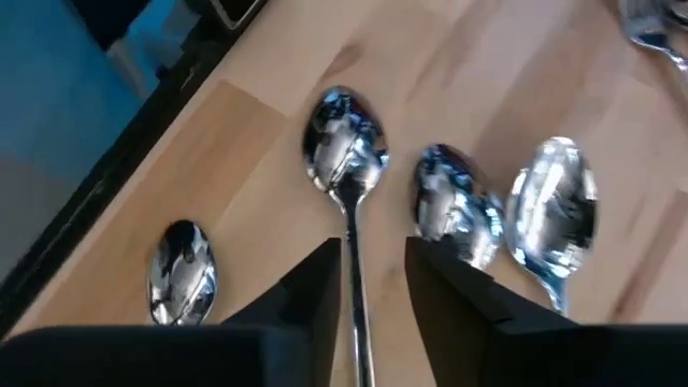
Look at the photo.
<question>Is the shiny silver metal spoon at pixel (x=553, y=197) left or right of the robot hand? Tell me briefly.</question>
<answer>Right!</answer>
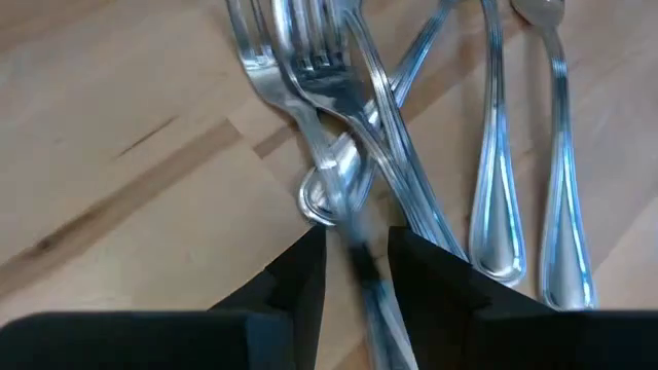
<question>Is the silver utensil at pixel (x=565, y=270) left or right of the robot hand? Tell me briefly.</question>
<answer>Right!</answer>
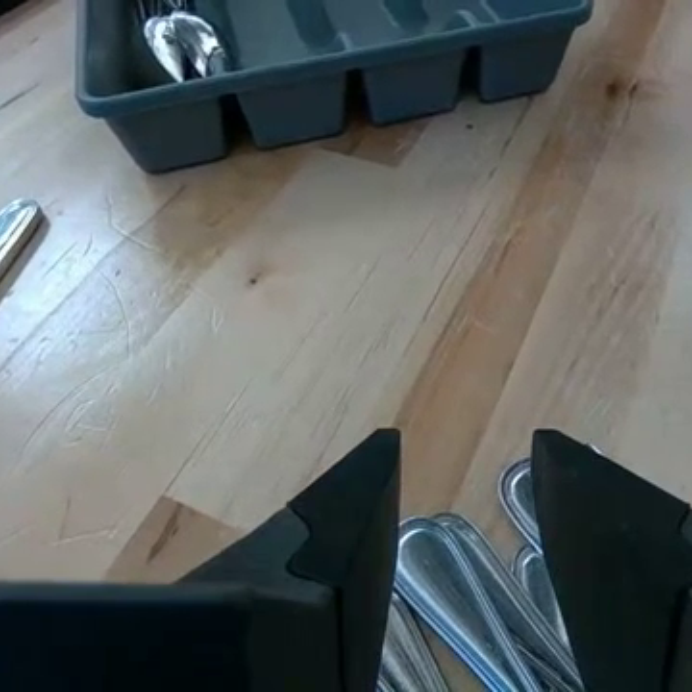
<question>Is the tray at pixel (x=410, y=50) left or right of the robot hand? Tell me briefly.</question>
<answer>Left!</answer>
